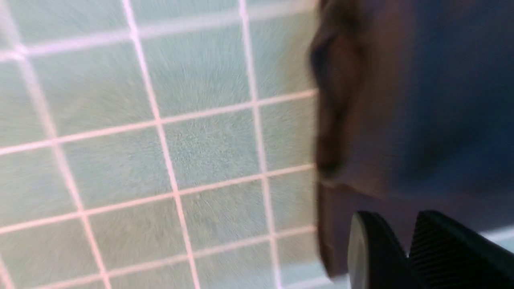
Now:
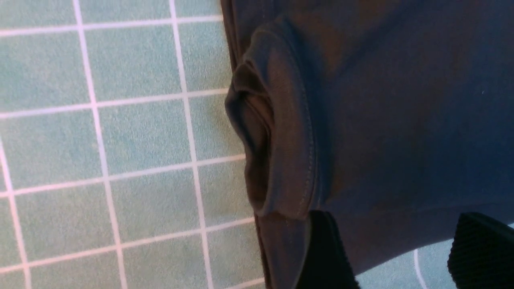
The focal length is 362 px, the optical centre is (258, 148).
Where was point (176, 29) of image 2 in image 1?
[258, 114]
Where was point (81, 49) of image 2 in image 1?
[163, 143]
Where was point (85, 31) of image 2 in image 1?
[167, 125]
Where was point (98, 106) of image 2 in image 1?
[181, 195]
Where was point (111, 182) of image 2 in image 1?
[195, 261]
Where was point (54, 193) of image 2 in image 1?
[143, 275]
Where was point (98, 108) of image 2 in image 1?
[182, 196]
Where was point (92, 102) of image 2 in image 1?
[175, 192]
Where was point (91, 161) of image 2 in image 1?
[176, 244]
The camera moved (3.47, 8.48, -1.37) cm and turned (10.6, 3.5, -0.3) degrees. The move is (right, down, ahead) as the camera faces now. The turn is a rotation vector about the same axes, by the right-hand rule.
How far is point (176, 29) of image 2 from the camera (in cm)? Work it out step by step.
Same point in image 1: (258, 114)
Lens distortion: small
Corrected for the turn = (258, 114) rotated by (-10.6, -3.5, 0.3) degrees = (236, 181)
Disparity in y = 181 - 29 = 152 px
Pixels from centre = 181 - 148 = 33 px
Depth = (focal length * move down - pixels from centre * move ahead) / disparity = (362 * 8.48 - 33 * (-1.37)) / 152 = (3069.76 - (-45.21)) / 152 = 3114.97 / 152 = 20.5 cm
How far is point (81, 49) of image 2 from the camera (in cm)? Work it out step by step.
Same point in image 1: (163, 143)
Lens distortion: small
Corrected for the turn = (163, 143) rotated by (-10.6, -3.5, 0.3) degrees = (137, 211)
Disparity in y = 211 - 49 = 162 px
Pixels from centre = 211 - 148 = 63 px
Depth = (focal length * move down - pixels from centre * move ahead) / disparity = (362 * 8.48 - 63 * (-1.37)) / 162 = (3069.76 - (-86.31)) / 162 = 3156.07 / 162 = 19.5 cm
